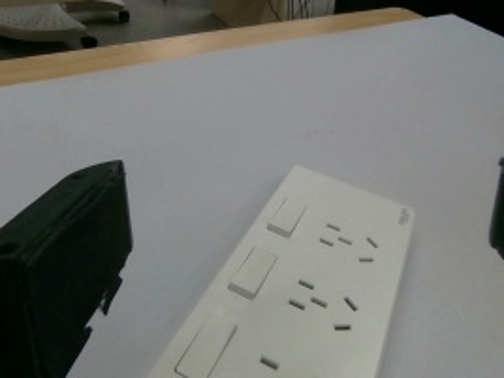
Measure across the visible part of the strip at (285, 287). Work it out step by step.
True size ≈ 8.5 cm
Edges: (220, 271), (390, 314)
Size in the image = √((390 - 220)² + (314 - 271)²) = 175 px
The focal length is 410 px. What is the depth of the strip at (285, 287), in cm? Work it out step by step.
Depth = focal length × true size / size in the image = 410 × 8.5 / 175 = 19.9 cm
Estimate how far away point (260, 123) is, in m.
0.357
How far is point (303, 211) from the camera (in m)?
0.244
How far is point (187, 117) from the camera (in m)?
0.352
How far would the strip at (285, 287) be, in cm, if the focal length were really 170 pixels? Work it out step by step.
Depth = focal length × true size / size in the image = 170 × 8.5 / 175 = 8.3 cm
